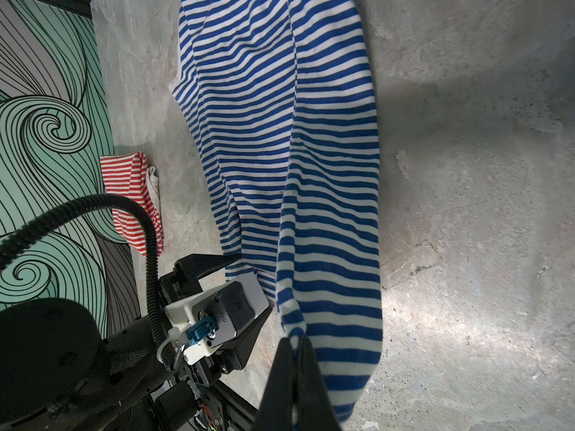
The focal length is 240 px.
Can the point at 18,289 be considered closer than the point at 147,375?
No

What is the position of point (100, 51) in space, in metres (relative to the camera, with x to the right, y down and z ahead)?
(-0.420, -0.347, 0.551)

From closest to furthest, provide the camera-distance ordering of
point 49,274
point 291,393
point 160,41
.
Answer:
point 291,393 < point 160,41 < point 49,274

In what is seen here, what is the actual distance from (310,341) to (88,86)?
30.85 inches

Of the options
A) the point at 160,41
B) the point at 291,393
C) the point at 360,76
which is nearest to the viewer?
the point at 291,393

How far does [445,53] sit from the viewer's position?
0.513 ft

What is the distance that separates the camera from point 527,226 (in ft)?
0.474

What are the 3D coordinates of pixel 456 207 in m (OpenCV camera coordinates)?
(0.117, -0.005, 0.166)

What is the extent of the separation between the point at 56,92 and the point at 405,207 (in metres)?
0.757

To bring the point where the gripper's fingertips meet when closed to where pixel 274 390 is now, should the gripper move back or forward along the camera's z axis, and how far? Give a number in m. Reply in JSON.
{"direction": "back", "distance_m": 0.030}

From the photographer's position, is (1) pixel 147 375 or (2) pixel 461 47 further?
(1) pixel 147 375

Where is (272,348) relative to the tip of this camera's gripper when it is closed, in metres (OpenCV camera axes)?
(-0.020, 0.113, 0.223)

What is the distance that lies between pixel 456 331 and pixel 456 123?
0.460ft

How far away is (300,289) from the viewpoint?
0.358ft

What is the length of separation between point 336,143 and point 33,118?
688 mm

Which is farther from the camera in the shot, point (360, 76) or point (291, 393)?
point (360, 76)

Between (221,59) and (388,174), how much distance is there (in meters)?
0.221

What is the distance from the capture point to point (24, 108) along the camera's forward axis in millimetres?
517

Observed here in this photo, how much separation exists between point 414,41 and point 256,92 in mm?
147

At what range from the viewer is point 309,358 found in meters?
0.081

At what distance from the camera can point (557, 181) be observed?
0.437 ft

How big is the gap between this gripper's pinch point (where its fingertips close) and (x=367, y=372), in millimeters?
36

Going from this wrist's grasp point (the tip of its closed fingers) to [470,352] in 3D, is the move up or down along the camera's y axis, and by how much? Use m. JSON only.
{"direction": "down", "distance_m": 0.044}

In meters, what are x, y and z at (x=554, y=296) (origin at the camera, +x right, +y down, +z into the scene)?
(0.160, 0.045, 0.141)

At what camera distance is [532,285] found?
0.147 m

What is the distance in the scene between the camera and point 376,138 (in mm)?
186

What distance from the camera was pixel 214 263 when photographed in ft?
0.866
